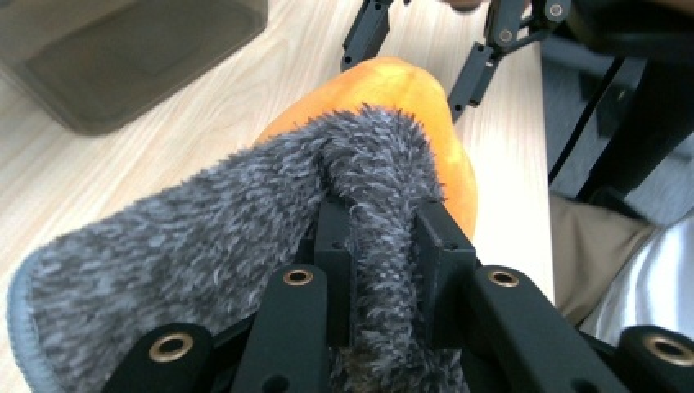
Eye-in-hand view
Question: Depth to the spot at pixel (537, 282), please. Report lengths in centimeters.
Answer: Roughly 22.1 cm from the viewpoint.

Question: So which is further, the spot at pixel (226, 372) or the spot at pixel (210, 259)?
Answer: The spot at pixel (210, 259) lies farther out.

Question: How far away from the viewer does the spot at pixel (210, 85) sit? Report lengths in centimeters.
Answer: Roughly 28.9 cm from the viewpoint.

Question: What's the depth to the spot at pixel (470, 289)? Report lengths in centimeters.
Answer: 7.2 cm.

